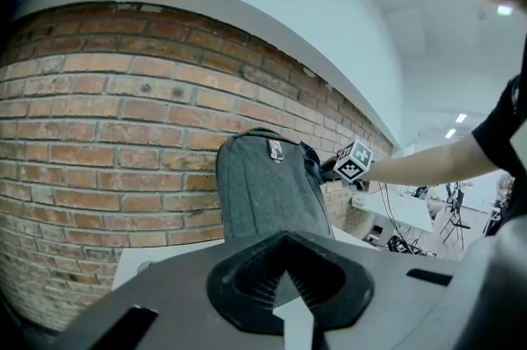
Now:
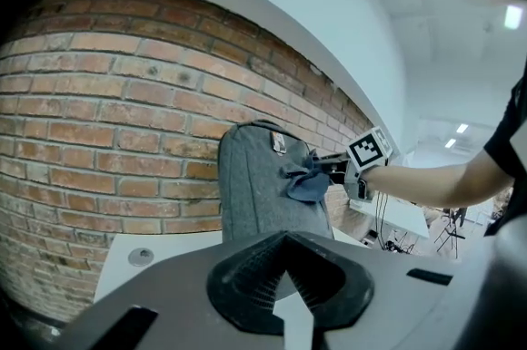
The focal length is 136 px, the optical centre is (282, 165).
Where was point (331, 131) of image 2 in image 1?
[328, 133]
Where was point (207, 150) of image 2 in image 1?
[206, 162]
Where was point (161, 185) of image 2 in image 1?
[163, 199]
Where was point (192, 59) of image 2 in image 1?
[184, 73]
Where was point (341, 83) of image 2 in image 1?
[335, 84]
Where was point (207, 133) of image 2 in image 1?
[204, 146]
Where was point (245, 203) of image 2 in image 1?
[245, 215]
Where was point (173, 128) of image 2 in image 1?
[170, 143]
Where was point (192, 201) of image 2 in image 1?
[194, 213]
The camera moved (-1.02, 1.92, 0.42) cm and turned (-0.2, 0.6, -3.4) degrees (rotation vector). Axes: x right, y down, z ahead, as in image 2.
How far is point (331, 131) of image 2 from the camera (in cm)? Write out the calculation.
In image 1: (328, 133)
Lens distortion: small
Corrected for the turn = (328, 133) rotated by (0.2, -0.6, 3.4) degrees = (328, 135)
Parallax in y = 135 − 131 = 4 px, too small to triangulate
Depth ≈ 67.5 cm
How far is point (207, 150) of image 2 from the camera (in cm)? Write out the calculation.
In image 1: (206, 162)
Lens distortion: too large to triangulate
Depth ≈ 34.8 cm
